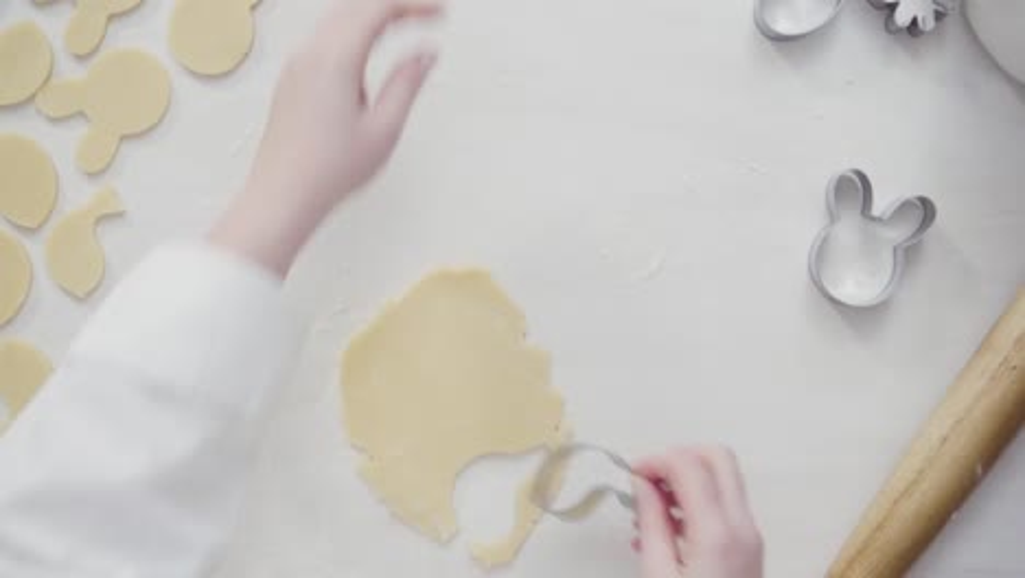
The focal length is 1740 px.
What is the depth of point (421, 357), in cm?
128.4
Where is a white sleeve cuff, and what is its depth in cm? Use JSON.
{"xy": [198, 327], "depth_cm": 102.0}
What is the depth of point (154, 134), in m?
1.313
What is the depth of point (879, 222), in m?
1.292
